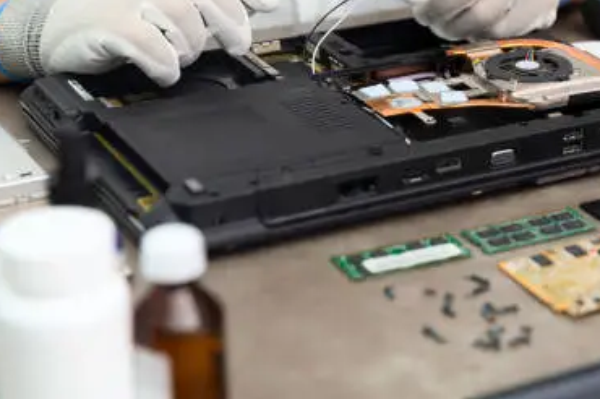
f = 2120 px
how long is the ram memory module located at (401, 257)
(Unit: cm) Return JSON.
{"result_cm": 6.9}
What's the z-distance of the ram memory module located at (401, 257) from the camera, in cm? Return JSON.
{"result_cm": 110.9}
